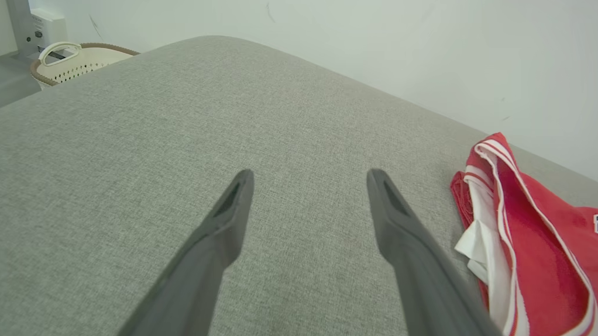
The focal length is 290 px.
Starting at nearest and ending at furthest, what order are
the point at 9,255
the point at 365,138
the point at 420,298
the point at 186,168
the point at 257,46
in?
the point at 420,298 → the point at 9,255 → the point at 186,168 → the point at 365,138 → the point at 257,46

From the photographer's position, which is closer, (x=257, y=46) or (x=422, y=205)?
(x=422, y=205)

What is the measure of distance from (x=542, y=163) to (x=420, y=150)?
24.6 cm

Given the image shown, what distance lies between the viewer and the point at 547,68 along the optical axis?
523 mm

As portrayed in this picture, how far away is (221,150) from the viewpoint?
232mm

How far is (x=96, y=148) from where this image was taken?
0.208m

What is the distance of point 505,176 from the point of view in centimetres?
23.1

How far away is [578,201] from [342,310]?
0.354 meters

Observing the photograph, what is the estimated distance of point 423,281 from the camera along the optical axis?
66mm

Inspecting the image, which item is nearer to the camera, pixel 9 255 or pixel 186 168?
pixel 9 255

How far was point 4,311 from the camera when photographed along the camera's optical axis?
0.134 metres

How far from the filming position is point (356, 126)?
1.009 feet

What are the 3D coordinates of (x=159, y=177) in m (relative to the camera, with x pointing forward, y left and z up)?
(0.202, 0.098, -0.007)

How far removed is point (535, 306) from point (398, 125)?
0.217 metres

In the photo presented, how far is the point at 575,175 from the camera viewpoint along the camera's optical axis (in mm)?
423

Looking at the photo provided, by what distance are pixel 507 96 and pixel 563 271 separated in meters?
0.499

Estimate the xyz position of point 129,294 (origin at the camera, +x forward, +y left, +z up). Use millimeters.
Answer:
(153, 89, -66)

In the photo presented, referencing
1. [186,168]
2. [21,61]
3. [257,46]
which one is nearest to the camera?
[186,168]

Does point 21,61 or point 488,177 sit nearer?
point 488,177

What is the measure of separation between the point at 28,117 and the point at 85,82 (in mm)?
71

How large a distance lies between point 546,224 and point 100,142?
0.349m

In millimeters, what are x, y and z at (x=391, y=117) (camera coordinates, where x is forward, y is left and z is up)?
(357, -117, 65)

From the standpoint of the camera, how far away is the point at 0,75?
2.204 feet
